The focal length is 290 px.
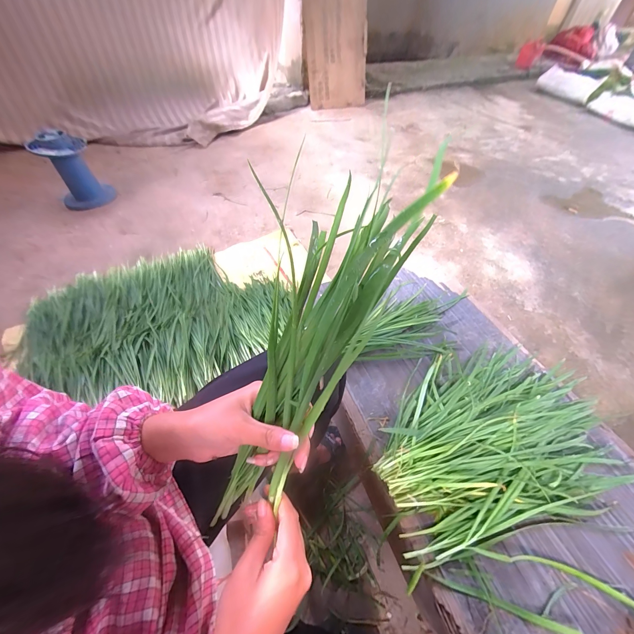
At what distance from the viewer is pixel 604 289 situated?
114.6cm

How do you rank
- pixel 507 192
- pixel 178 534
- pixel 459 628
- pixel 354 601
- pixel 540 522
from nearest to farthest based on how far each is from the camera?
pixel 178 534 < pixel 459 628 < pixel 540 522 < pixel 354 601 < pixel 507 192

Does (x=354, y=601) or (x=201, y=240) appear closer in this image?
(x=354, y=601)

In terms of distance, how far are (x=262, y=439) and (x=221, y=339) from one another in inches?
25.22

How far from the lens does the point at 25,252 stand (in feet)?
4.091

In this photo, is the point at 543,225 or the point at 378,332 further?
the point at 543,225

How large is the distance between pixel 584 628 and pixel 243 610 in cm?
44.2

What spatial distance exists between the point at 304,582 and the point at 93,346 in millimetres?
915

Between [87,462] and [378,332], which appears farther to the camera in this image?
[378,332]

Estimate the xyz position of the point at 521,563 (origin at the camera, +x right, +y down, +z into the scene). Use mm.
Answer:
(272, 327, 382)

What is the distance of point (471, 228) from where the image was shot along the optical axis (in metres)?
1.394

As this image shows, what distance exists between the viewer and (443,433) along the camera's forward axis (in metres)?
0.432

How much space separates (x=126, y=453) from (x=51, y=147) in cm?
172.4

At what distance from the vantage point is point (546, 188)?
170.6 cm

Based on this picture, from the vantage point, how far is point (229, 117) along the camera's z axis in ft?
7.454

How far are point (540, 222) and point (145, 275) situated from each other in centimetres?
183.8

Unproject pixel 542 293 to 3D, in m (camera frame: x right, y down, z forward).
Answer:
(0.877, -0.090, 1.119)

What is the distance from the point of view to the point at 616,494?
1.440 ft

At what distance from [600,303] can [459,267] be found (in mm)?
523

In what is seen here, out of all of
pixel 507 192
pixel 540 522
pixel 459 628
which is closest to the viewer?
pixel 459 628

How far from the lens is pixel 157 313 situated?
92.5 cm

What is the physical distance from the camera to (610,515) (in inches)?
16.62

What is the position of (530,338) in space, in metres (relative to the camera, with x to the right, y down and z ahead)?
(0.731, 0.073, 0.984)
